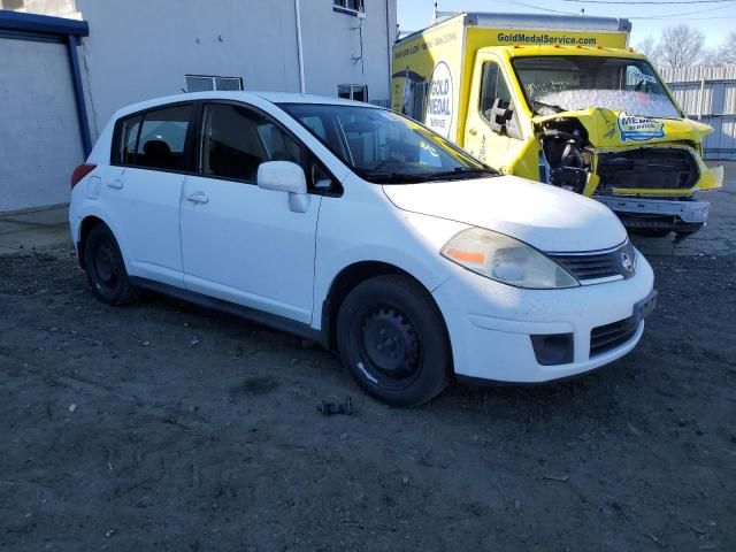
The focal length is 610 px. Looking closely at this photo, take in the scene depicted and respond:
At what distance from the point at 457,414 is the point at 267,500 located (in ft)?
3.90

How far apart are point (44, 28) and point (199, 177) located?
7189mm

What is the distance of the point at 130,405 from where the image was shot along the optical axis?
346cm

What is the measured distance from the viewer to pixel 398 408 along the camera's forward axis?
338 cm

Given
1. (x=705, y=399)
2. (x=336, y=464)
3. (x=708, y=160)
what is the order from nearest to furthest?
(x=336, y=464), (x=705, y=399), (x=708, y=160)

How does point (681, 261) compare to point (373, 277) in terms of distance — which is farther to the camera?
point (681, 261)

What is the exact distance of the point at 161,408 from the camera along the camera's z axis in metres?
3.42

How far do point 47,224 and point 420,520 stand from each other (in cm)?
835

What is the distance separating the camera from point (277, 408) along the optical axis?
3.43m

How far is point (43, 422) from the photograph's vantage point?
3.26m

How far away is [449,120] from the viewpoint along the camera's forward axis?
8164 millimetres

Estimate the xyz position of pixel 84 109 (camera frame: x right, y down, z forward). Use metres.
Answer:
(-4.80, -2.81, 10.30)

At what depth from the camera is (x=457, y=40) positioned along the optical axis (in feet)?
25.9

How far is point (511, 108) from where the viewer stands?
272 inches

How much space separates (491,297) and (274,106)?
1.91m

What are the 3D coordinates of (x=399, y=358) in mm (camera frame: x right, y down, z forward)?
(172, 448, 3318)

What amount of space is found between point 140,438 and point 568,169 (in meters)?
4.94

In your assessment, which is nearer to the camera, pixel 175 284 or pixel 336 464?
pixel 336 464

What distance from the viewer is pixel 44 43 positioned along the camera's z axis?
9734mm

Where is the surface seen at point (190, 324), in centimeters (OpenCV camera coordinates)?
(-140, 38, 478)

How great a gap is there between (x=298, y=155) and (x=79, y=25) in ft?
26.6

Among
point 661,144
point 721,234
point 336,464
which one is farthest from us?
point 721,234

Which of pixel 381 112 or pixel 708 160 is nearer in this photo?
pixel 381 112
